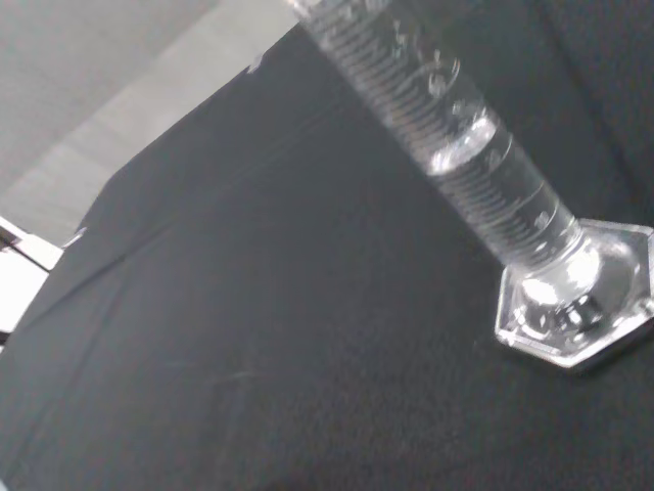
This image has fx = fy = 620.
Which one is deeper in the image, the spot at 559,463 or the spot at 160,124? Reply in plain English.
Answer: The spot at 160,124 is further.
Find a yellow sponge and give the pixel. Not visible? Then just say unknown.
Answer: unknown
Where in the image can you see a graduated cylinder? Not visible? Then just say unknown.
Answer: 480,173
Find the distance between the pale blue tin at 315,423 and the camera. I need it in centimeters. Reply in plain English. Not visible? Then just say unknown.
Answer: unknown
